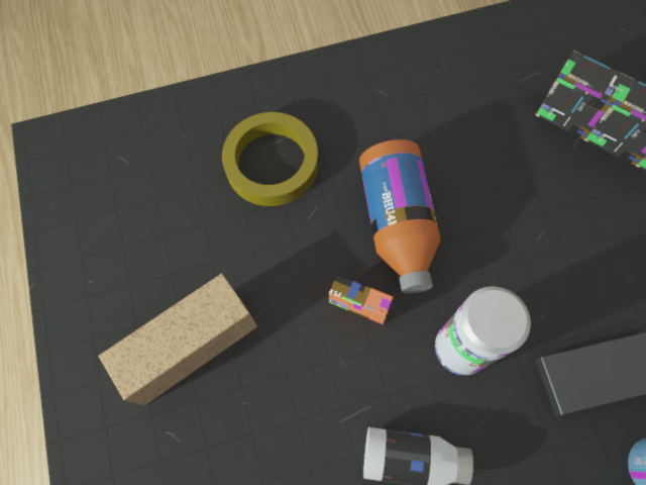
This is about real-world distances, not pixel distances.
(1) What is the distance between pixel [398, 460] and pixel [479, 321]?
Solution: 14.7 centimeters
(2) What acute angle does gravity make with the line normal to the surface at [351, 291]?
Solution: 0 degrees
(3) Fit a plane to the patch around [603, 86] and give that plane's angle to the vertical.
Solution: 90 degrees
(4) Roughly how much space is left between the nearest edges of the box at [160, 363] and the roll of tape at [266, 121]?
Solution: 9.9 centimeters
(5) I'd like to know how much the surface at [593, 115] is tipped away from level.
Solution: 90 degrees
